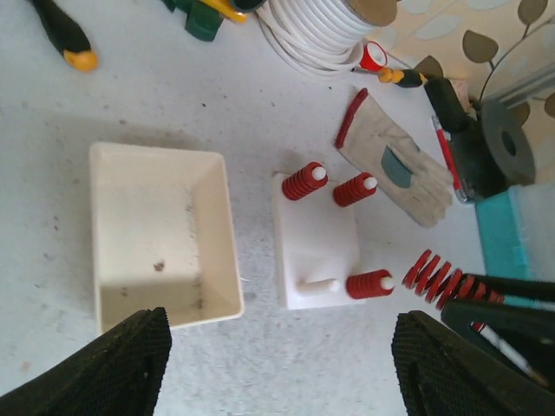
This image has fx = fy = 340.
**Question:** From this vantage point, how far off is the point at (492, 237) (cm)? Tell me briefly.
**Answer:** Approximately 63.5 cm.

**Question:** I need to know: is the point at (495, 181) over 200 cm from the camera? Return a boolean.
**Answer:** False

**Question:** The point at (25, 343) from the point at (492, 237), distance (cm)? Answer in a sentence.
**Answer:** That's roughly 70.6 cm.

